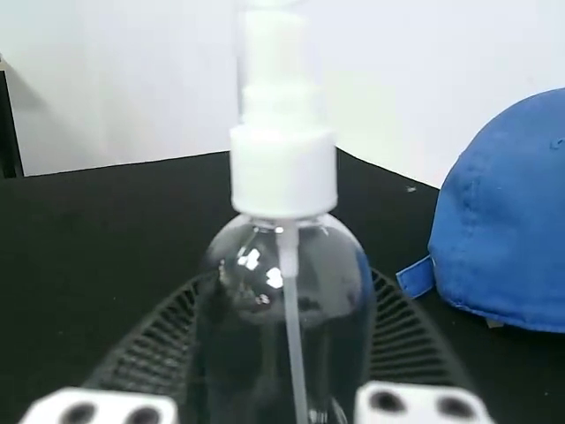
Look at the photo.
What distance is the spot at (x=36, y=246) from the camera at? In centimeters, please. I'd estimate 24.3 cm.
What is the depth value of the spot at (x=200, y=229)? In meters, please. Roughly 0.275 m.
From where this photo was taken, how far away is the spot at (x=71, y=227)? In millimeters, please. Somewhere near 264 mm.
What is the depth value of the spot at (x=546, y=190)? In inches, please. The spot at (x=546, y=190) sits about 7.4 in away.
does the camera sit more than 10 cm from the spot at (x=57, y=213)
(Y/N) Y
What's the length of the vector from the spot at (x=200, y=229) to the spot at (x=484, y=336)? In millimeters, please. 179 mm
